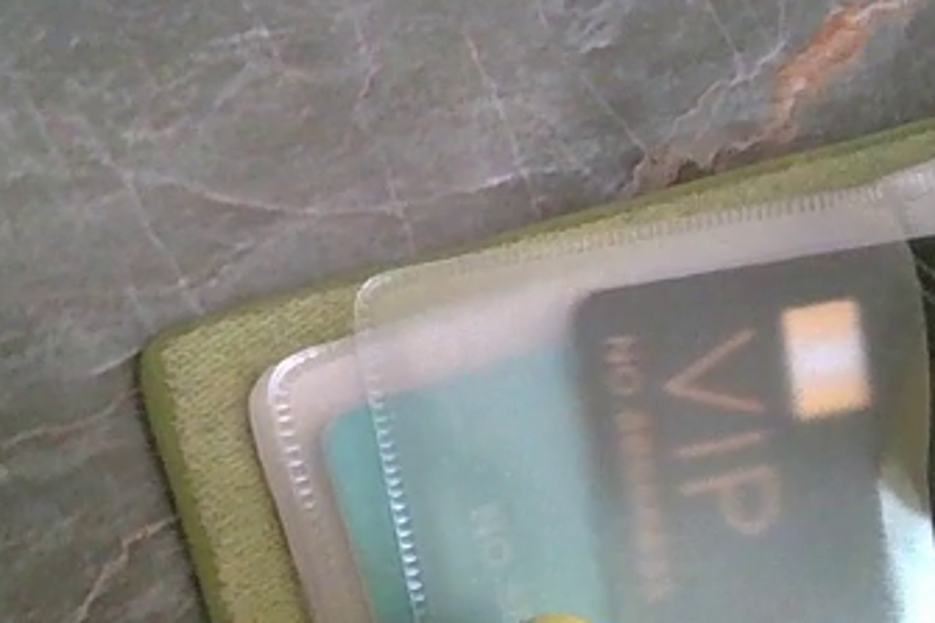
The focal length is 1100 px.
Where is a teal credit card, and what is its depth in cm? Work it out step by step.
Pixel: (489, 442)
Edge pixels: (349, 537), (593, 479)
Size in the image = √((593 - 349)² + (537 - 479)²) = 251 px
True size ≈ 2.3 cm
Depth = focal length × true size / size in the image = 1100 × 2.3 / 251 = 10.1 cm
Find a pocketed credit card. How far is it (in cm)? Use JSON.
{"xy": [738, 386], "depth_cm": 11.0}
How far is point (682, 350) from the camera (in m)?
0.108
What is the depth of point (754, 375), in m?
0.111
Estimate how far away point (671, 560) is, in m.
0.105
